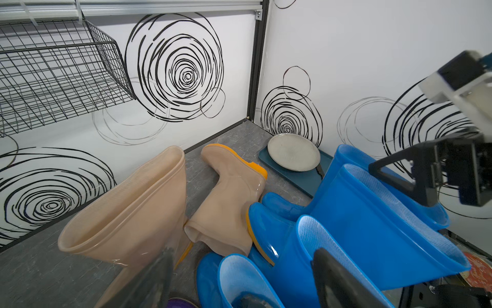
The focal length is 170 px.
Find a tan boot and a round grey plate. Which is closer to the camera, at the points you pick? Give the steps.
Tan boot: at (216, 226), depth: about 38.2 cm
Round grey plate: at (293, 151), depth: about 69.0 cm
Depths: 38.2 < 69.0
Closer to the camera: tan boot
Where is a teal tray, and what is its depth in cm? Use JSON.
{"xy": [306, 180], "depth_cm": 60.3}
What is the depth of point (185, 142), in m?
0.684
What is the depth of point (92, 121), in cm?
44.3
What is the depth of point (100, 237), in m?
0.192
